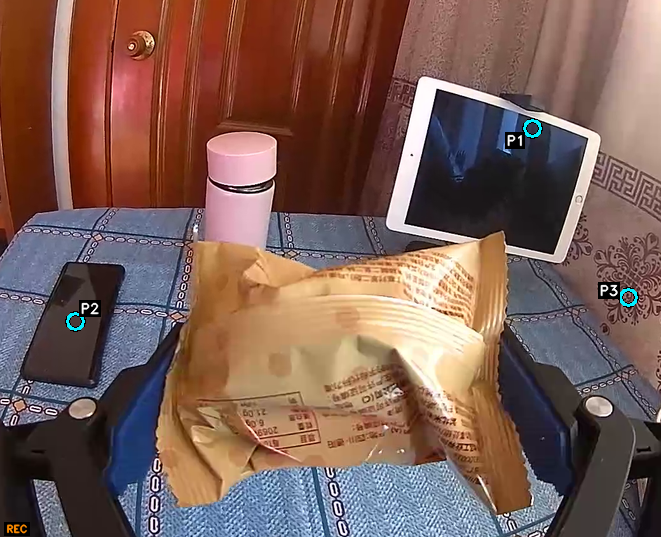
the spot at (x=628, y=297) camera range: 443 mm
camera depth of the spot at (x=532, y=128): 361 mm
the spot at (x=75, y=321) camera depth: 310 mm
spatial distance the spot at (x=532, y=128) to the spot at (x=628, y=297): 302 mm
